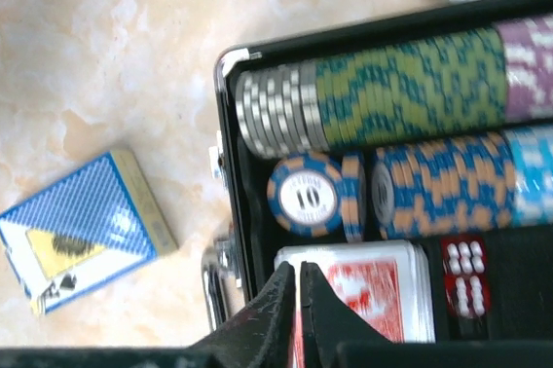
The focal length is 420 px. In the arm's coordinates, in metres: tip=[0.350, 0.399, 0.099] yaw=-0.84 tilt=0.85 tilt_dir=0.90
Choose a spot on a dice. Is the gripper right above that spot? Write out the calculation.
Dice: pixel (463, 259)
Spot straight below the gripper: (322, 251)
Error right in the picture ≈ 0.064 m
Error up in the picture ≈ -0.002 m
Picture right, in the arm's axes = (cos(yaw), sin(yaw)) = (cos(-0.84), sin(-0.84)) = (0.667, -0.745)
Picture up, in the arm's axes = (-sin(yaw), cos(yaw)) = (0.745, 0.667)
Move = error right · picture right + error up · picture up = 0.064 · (0.667, -0.745) + (-0.002) · (0.745, 0.667) = (0.041, -0.049) m
Target = tip + move = (0.350, 0.399) + (0.041, -0.049) = (0.391, 0.350) m
Distance to move = √(0.041² + (-0.049)²) = 0.064 m
Lined up (within 0.02 m)? 0.064 ≥ 0.02, so no
